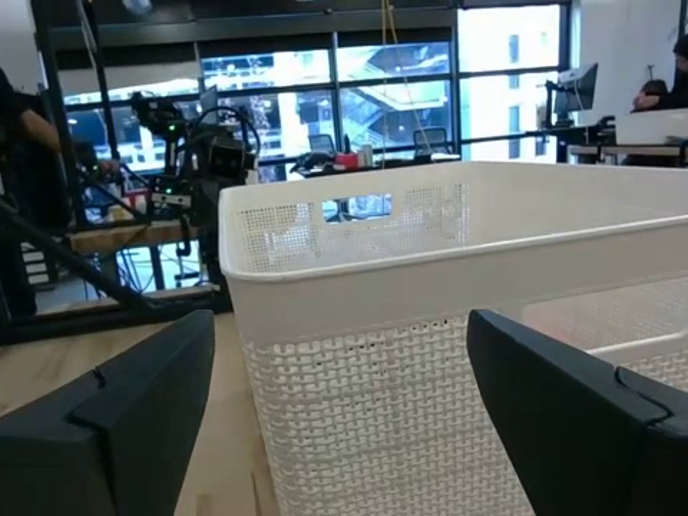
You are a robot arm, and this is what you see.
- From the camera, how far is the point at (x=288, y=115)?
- 4011 mm
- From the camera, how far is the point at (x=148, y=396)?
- 67 mm
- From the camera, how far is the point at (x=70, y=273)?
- 697 mm
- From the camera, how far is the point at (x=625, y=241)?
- 179 mm
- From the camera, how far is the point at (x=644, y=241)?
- 181 mm
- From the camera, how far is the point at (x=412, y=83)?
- 4217 mm
